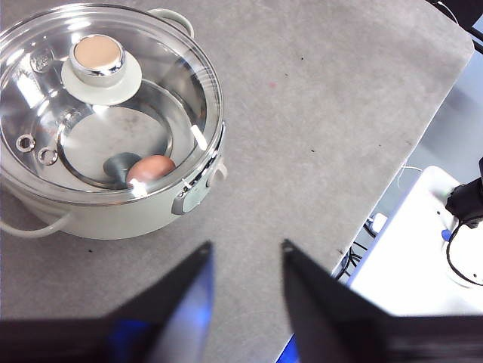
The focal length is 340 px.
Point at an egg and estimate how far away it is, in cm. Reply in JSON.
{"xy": [153, 166], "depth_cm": 38.3}
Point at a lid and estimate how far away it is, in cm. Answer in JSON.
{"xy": [111, 102], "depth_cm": 31.5}
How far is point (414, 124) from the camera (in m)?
0.612
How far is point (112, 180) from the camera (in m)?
0.411
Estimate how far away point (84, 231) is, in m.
0.358
